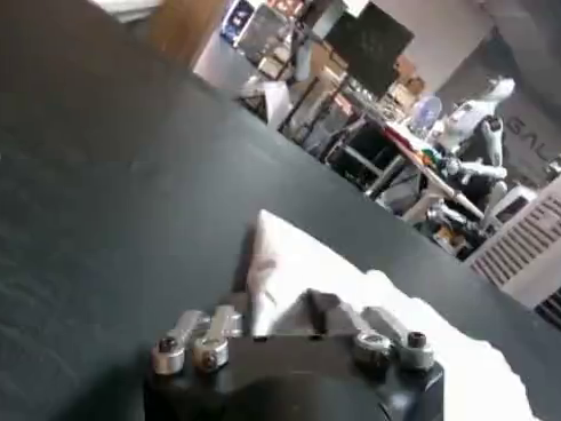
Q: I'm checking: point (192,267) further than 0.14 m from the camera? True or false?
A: true
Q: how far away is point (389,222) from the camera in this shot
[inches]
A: 23.8 in
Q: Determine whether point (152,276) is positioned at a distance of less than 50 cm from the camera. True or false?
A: true
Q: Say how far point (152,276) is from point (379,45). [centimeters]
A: 239.6 cm
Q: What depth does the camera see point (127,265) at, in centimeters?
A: 20.4 cm
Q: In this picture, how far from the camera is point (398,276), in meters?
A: 0.448 m
